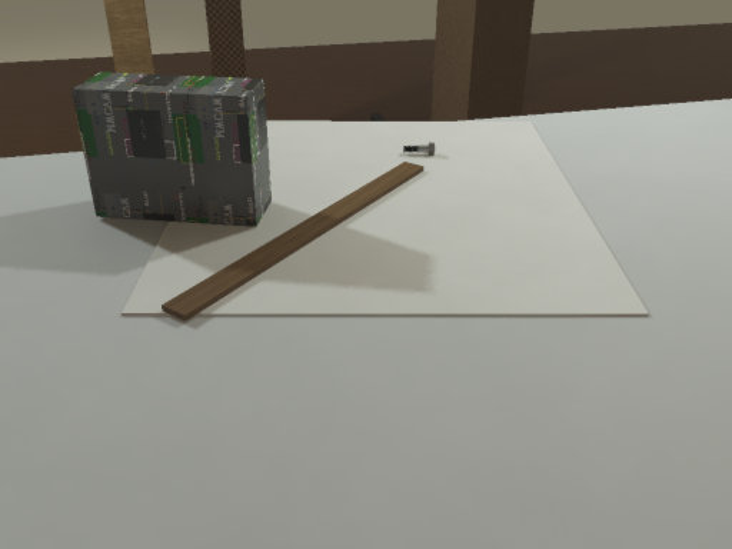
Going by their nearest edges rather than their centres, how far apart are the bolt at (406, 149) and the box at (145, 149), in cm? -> 12.9
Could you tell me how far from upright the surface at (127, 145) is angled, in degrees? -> 0
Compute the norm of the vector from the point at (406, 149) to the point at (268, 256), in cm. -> 19.5
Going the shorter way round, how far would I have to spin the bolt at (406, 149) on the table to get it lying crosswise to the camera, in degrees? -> 2
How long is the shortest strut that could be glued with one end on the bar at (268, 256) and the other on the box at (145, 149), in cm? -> 2.4
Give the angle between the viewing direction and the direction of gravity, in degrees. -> 60
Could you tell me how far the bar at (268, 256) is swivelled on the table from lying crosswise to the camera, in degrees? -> 56
